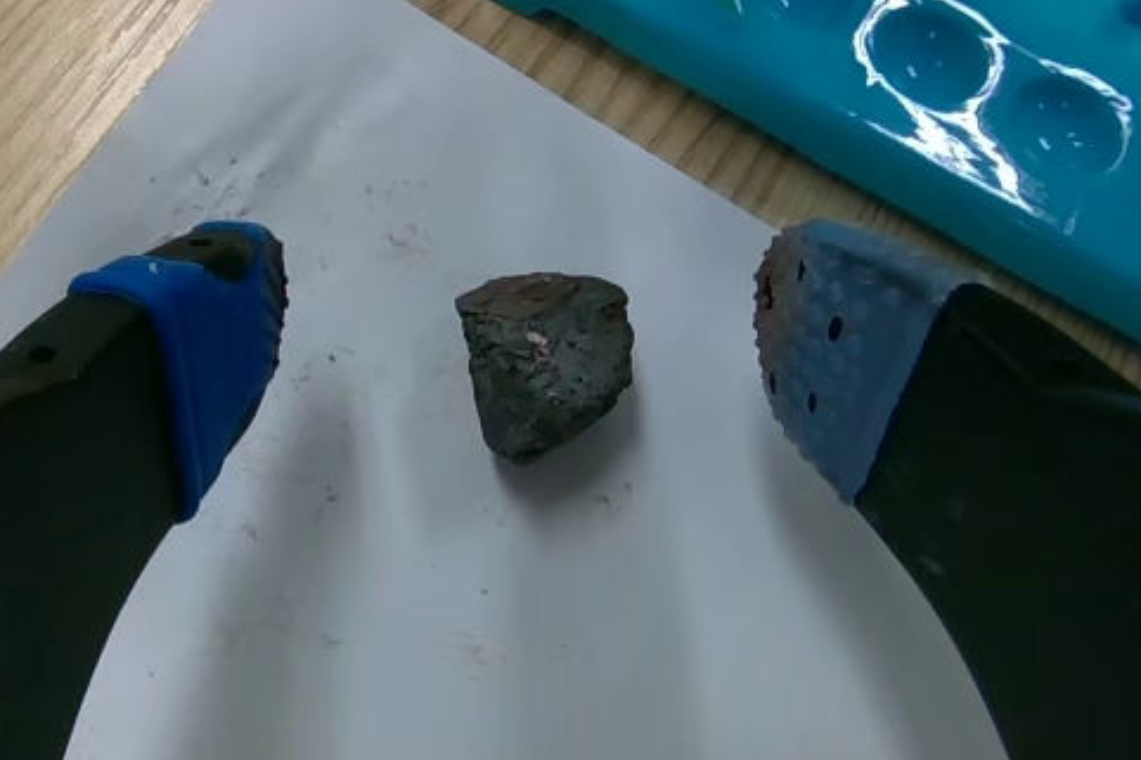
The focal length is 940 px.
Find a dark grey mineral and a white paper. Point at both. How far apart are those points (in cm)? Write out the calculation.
Dark grey mineral: pixel (543, 361), depth ≈ 11.8 cm
White paper: pixel (387, 626), depth ≈ 12.3 cm
Gap in the image plane ≈ 4.1 cm
Depth gap = 12.3 − 11.8 = 0.5 cm
Straight-line distance = √(gap in the image plane² + depth gap²) = √(4.1² + 0.5²) = 4.1 cm
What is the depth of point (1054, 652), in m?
0.08
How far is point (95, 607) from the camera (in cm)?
9.1
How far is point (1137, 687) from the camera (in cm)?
7.2
